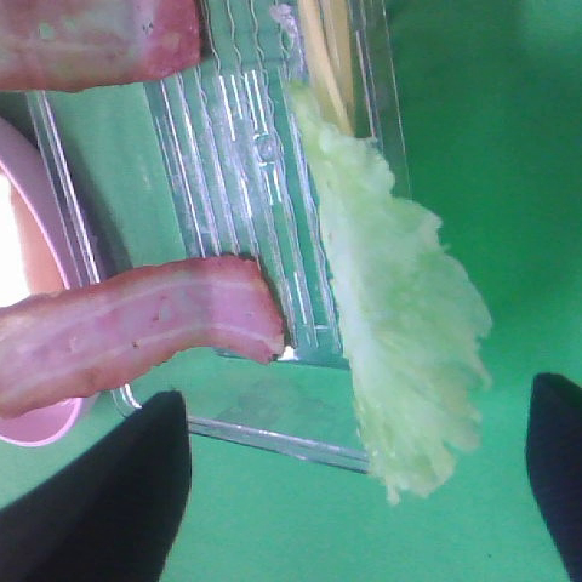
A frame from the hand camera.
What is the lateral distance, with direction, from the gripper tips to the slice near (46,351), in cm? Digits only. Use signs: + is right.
-11.0
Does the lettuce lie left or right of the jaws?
right
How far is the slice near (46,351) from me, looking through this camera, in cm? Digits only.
22.9
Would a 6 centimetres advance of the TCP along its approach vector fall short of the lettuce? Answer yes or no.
no
